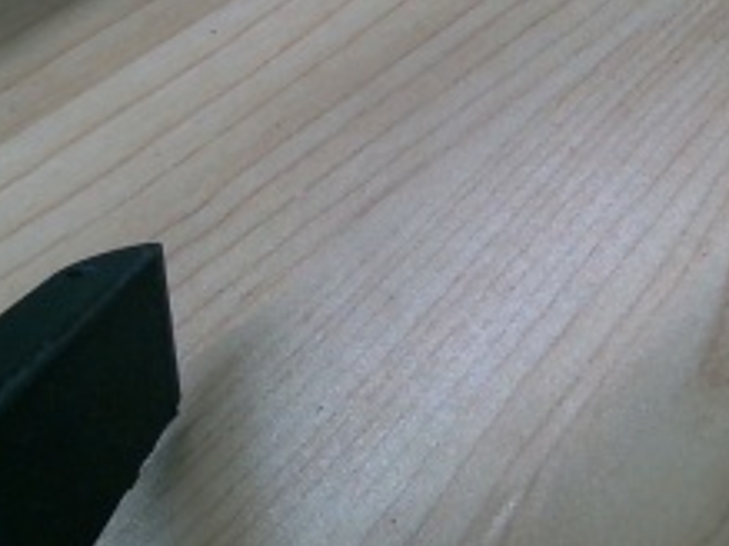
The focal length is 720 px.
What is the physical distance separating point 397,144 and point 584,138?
30 millimetres

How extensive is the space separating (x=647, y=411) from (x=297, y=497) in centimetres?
4.6

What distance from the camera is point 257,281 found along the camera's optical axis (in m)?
0.105

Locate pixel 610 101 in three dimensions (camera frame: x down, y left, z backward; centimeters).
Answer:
(-2.8, -4.1, -11.4)

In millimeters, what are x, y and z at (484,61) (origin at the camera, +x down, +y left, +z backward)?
(-36, -21, -119)

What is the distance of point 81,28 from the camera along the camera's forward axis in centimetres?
12.8

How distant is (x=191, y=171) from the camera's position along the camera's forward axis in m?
0.113

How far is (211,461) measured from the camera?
0.309 ft

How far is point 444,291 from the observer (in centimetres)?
10.2

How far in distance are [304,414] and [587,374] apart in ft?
0.123

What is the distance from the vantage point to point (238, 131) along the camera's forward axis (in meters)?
0.116

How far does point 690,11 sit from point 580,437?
80 mm

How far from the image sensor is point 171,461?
0.095 m

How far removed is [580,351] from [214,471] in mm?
50

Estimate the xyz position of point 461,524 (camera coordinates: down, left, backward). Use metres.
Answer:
(0.030, -0.012, -0.088)

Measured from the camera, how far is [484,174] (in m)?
0.110

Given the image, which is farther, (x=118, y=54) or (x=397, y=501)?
(x=118, y=54)

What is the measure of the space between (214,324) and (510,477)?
0.045 meters

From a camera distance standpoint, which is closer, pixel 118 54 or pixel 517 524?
pixel 517 524

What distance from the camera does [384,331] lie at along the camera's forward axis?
10.0cm
